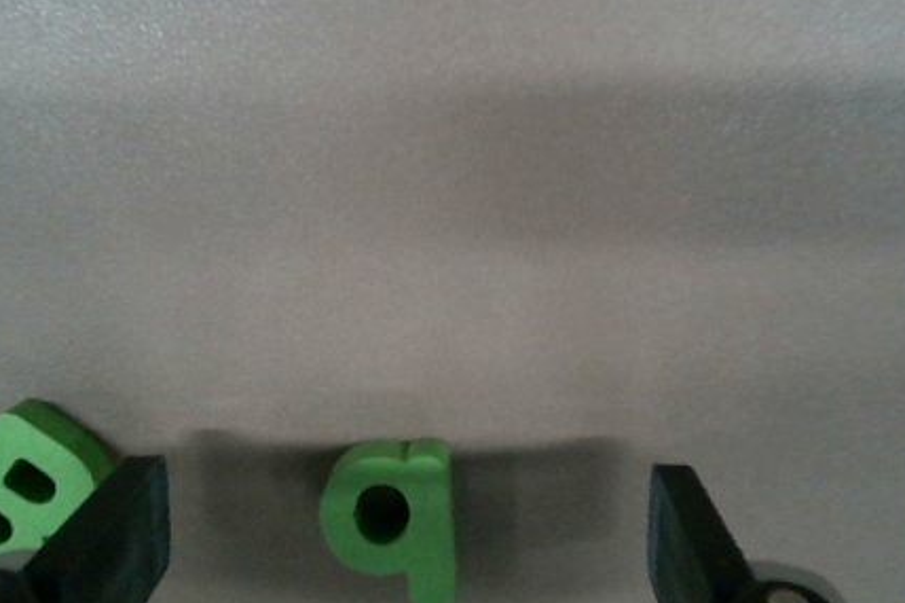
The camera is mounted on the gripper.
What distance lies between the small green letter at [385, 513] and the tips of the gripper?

0.008 m

